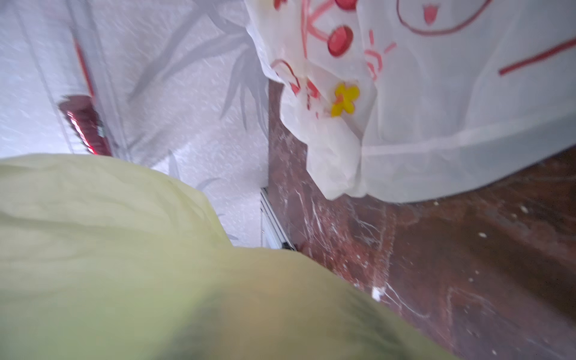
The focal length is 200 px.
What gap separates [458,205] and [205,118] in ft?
1.700

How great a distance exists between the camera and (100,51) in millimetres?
396

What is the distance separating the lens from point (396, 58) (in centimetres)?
13.4

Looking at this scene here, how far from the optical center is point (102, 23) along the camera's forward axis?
15.01 inches

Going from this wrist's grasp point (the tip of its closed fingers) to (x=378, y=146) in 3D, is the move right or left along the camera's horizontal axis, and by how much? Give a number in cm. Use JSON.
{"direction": "right", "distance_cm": 7.8}

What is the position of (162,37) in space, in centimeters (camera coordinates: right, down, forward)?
(-24.7, -27.8, 42.0)

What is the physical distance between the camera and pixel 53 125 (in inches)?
16.36

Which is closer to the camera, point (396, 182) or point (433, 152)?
point (433, 152)

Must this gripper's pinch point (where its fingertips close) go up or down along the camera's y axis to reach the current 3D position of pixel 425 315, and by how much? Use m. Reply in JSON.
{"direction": "down", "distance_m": 0.055}

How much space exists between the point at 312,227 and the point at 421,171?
22.8 centimetres

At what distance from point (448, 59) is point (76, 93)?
591 millimetres

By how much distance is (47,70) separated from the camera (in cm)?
38.0

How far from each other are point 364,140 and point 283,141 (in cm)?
25.7

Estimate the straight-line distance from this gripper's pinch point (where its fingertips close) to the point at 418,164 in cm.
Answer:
12.1

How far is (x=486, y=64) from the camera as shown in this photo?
95mm

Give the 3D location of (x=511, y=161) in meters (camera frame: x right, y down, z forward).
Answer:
(0.118, -0.009, 0.103)

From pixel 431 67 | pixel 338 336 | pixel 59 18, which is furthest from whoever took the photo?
pixel 59 18

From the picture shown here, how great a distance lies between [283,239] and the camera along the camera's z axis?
0.503 m

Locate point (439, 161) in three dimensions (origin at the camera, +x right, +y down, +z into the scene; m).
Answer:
(0.101, -0.011, 0.128)

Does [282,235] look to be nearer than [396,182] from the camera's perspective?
No

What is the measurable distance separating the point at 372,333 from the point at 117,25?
576 mm

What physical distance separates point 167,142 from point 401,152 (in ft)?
1.723

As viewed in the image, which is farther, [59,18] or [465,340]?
[59,18]

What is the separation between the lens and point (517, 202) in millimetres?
110

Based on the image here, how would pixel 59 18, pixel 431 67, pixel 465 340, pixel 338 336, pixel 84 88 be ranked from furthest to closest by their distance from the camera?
pixel 84 88 > pixel 59 18 > pixel 465 340 > pixel 431 67 > pixel 338 336

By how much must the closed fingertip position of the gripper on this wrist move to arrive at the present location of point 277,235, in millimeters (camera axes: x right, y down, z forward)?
(-11, 88, 453)

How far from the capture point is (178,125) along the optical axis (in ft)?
1.644
